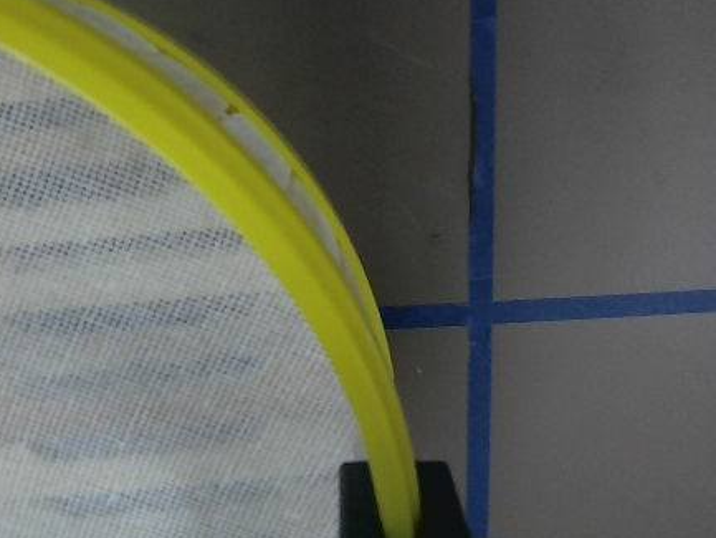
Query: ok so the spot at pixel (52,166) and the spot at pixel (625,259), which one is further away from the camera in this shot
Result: the spot at pixel (625,259)
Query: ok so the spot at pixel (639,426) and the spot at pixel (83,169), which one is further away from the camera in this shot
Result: the spot at pixel (639,426)
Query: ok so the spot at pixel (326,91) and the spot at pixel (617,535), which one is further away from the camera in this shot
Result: the spot at pixel (617,535)
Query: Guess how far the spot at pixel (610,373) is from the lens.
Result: ~0.332 m
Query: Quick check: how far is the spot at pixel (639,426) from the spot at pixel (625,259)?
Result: ~0.077 m
